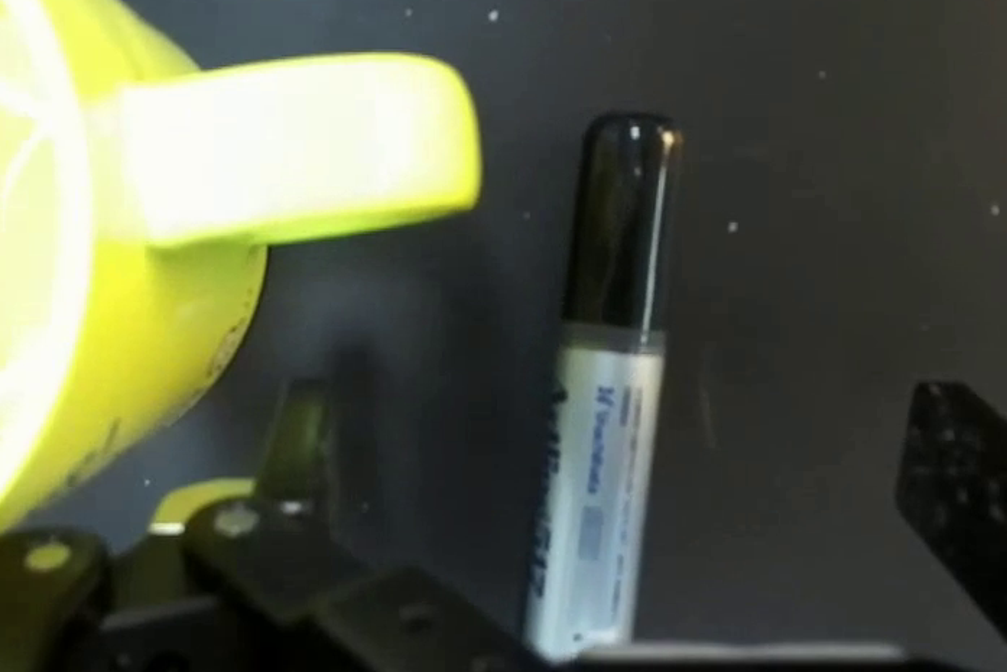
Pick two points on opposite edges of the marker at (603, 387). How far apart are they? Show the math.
Actual size ≈ 1.7 cm
Edge pixels: (556, 381), (657, 394)
Apparent size = √((657 - 556)² + (394 - 381)²) = 102 px
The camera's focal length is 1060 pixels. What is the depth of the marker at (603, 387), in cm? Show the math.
Depth = focal length × actual size / apparent size = 1060 × 1.7 / 102 = 17.7 cm
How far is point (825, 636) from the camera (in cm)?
19.2
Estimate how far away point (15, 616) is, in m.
0.098
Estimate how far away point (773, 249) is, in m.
0.189
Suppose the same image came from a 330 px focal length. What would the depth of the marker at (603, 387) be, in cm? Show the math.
Depth = focal length × actual size / apparent size = 330 × 1.7 / 102 = 5.5 cm
